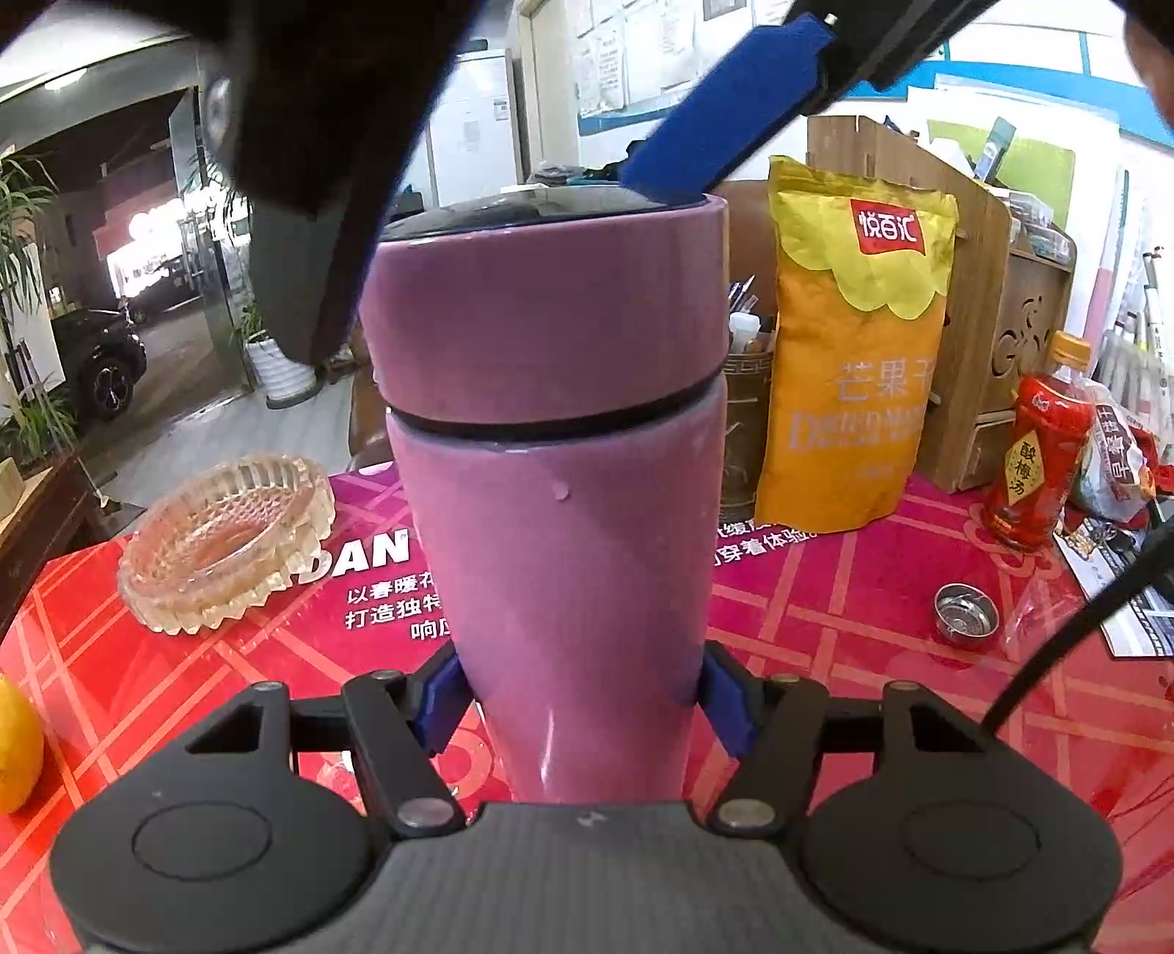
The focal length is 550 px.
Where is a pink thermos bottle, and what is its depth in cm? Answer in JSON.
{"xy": [548, 336], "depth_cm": 6.3}
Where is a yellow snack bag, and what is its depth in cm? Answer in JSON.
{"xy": [866, 249], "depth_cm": 25.5}
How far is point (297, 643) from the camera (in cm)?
30.4
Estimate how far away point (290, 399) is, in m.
2.605
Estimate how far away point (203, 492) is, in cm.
39.9
